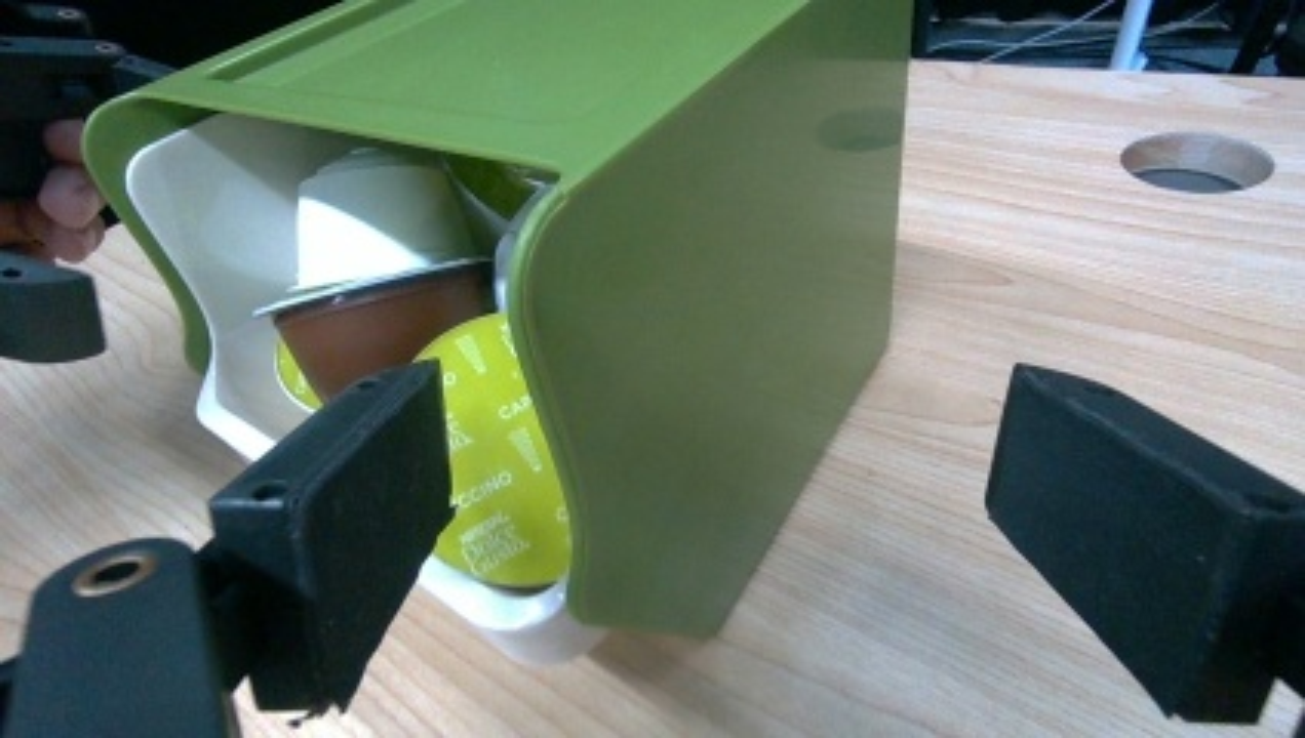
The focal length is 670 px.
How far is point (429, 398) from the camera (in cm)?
8.3
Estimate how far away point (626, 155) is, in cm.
8.6
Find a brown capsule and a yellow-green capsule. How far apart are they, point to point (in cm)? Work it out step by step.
Brown capsule: at (380, 315), depth ≈ 13.8 cm
Yellow-green capsule: at (500, 462), depth ≈ 12.5 cm
Offset across the image ≈ 4.0 cm
Depth offset = 13.8 - 12.5 = 1.3 cm
Distance = sqrt(offset across the image^2 + depth offset^2) = sqrt(4.0^2 + 1.3^2) = 4.2 cm
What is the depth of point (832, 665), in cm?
15.8
